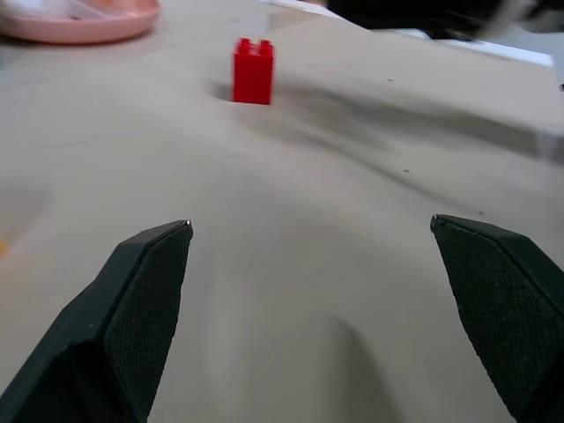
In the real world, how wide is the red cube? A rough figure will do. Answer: ~30 millimeters
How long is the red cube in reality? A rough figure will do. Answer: ~45 millimeters
